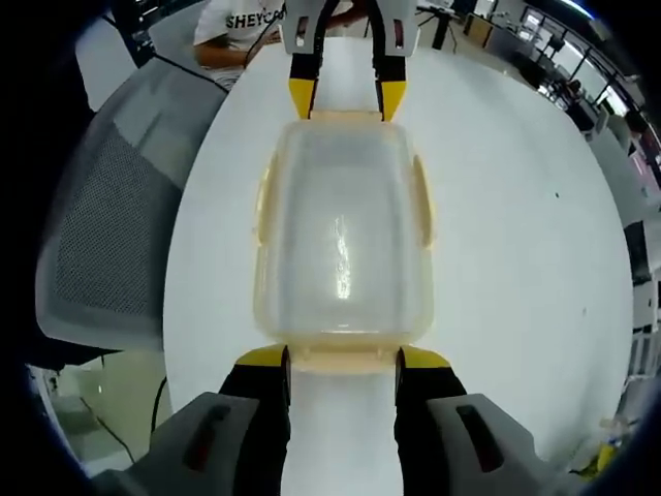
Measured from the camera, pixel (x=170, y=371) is 165 mm away.
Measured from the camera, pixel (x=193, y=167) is 239 mm away.
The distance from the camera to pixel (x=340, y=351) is 110 mm.
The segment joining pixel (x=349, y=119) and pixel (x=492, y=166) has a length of 219 mm.
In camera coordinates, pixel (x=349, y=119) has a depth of 165 mm.
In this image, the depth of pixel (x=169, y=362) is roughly 169 mm.
